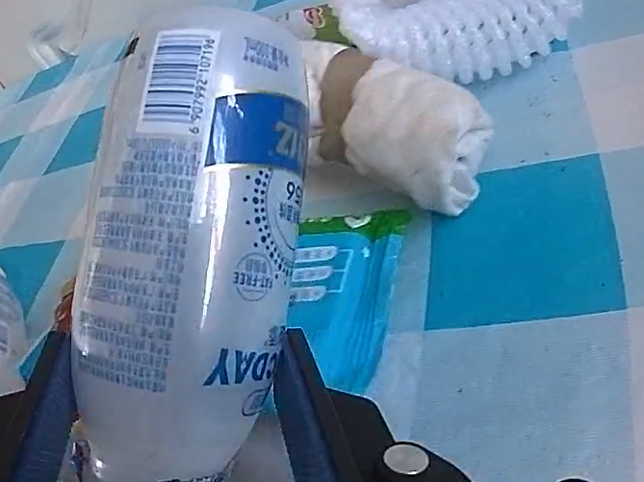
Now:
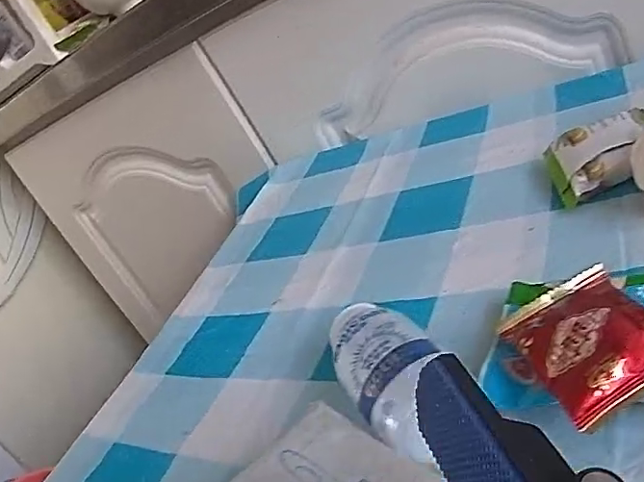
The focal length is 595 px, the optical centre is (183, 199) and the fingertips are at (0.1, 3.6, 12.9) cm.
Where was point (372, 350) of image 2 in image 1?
out of view
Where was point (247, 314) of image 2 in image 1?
out of view
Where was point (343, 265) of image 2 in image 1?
[6, 203]
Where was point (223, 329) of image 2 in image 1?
out of view
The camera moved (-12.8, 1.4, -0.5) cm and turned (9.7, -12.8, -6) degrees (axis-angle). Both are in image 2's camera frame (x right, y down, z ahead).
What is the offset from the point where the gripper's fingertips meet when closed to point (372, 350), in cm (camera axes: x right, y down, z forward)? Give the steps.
Same point in image 1: out of view, so can't triangulate
Depth ≈ 21.7 cm
Right of the camera ≈ 7.3 cm
Down from the camera ≈ 5.9 cm
Offset = (right, down, depth) − fingertips = (7.3, 5.9, 21.7) − (0.1, 3.6, 12.9) = (7.2, 2.3, 8.8) cm
Between the fingers? no
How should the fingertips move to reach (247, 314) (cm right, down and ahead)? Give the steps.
Same point in image 1: out of view, so can't triangulate
Depth ≈ 37.7 cm
Right of the camera ≈ 4.2 cm
Down from the camera ≈ 7.4 cm
Offset = (right, down, depth) − fingertips = (4.2, 7.4, 37.7) − (0.1, 3.6, 12.9) = (4.1, 3.8, 24.8) cm
Between the fingers? no
